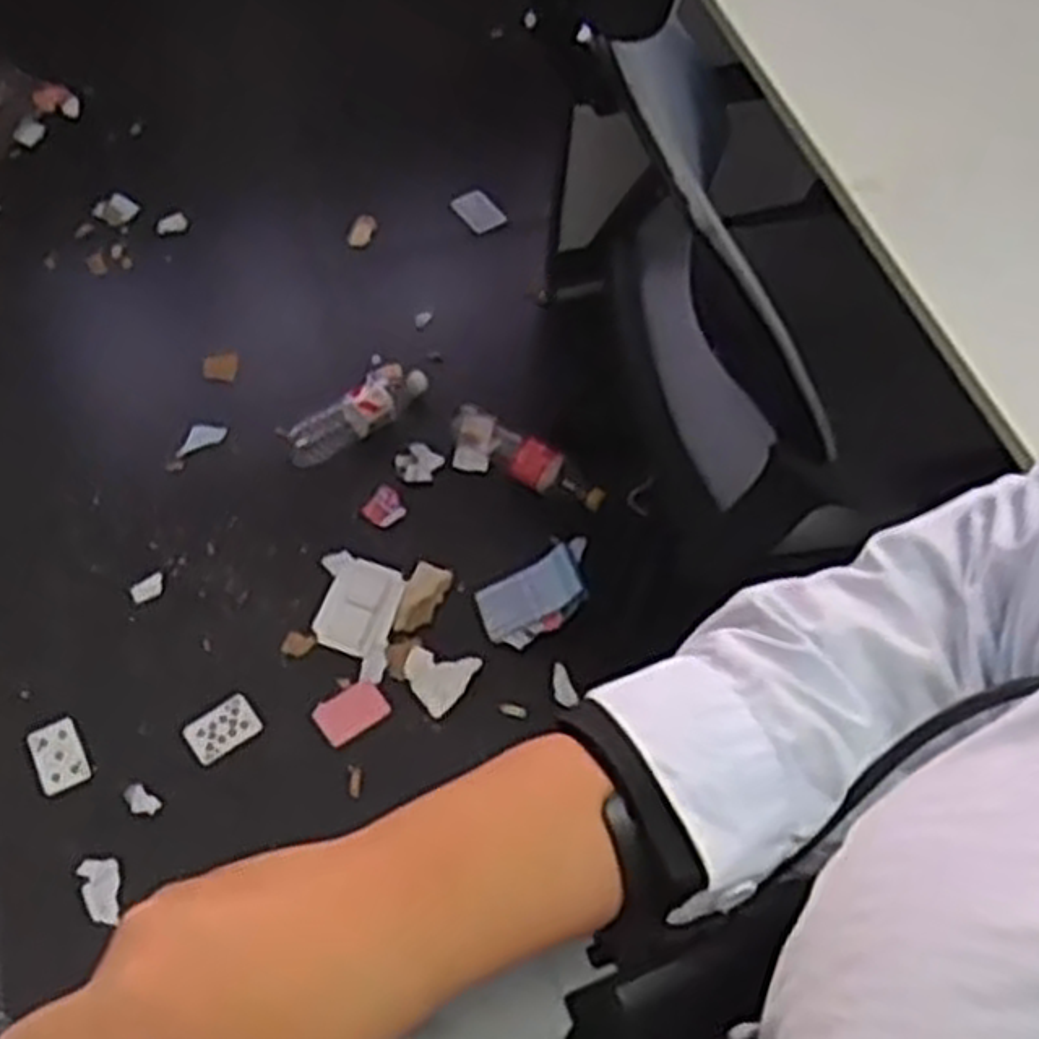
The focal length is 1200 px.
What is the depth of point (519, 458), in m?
1.58
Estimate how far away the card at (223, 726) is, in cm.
145.1
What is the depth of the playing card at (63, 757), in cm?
143.5
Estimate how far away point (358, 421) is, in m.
1.62
